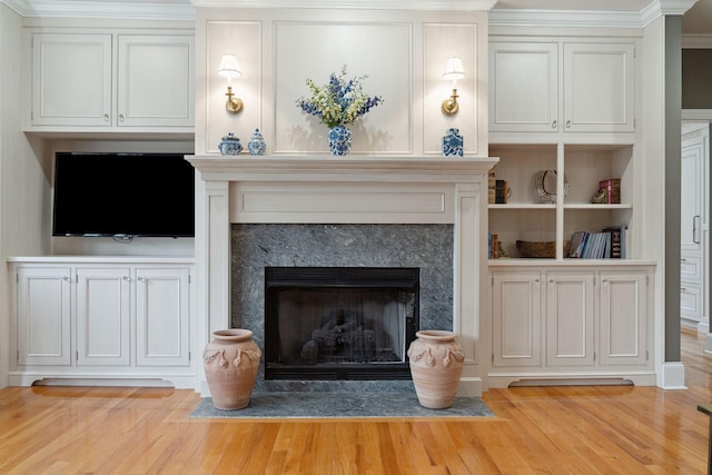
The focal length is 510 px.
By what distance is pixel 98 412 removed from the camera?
10.6 ft

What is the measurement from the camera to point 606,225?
4.26 m

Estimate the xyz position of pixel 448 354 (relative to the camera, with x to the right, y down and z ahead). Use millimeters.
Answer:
(596, 749, 3240)

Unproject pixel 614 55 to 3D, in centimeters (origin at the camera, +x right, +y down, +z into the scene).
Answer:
(199, -140, 389)

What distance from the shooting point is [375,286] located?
11.8 feet

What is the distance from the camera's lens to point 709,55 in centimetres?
434

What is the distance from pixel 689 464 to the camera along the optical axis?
98.6 inches

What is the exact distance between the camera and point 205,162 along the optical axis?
3.37 meters

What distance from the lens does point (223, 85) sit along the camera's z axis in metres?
3.53

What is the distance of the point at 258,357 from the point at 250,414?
0.35 m

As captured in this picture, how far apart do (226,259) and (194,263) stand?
1.02ft

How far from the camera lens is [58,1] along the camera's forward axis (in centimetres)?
368

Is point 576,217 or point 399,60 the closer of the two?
point 399,60

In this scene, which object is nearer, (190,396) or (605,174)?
(190,396)

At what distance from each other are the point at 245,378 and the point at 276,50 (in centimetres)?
224

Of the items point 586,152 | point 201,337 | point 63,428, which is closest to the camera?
point 63,428

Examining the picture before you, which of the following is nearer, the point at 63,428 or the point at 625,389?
the point at 63,428

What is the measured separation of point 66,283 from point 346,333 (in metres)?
2.08

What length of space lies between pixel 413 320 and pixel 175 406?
1719 mm

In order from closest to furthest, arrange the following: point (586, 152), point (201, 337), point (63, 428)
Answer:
point (63, 428) → point (201, 337) → point (586, 152)

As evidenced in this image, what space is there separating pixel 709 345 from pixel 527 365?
2.44m

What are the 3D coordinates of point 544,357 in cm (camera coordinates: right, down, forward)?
(141, 90, 377)

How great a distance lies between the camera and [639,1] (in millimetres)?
3670
